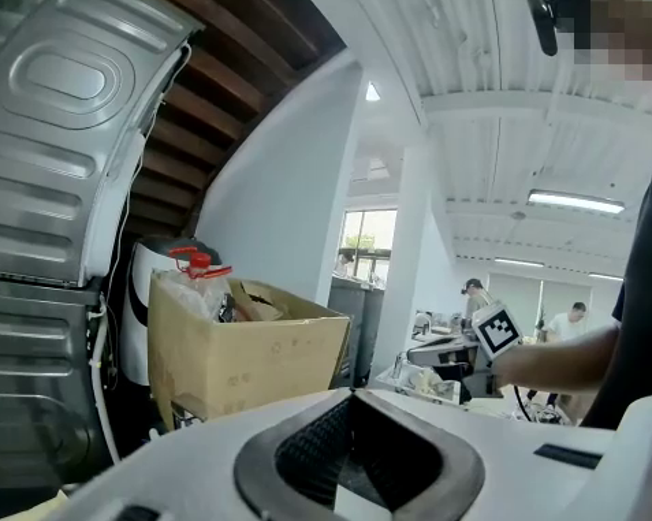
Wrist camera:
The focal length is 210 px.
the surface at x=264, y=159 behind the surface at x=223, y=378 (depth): 1.11m
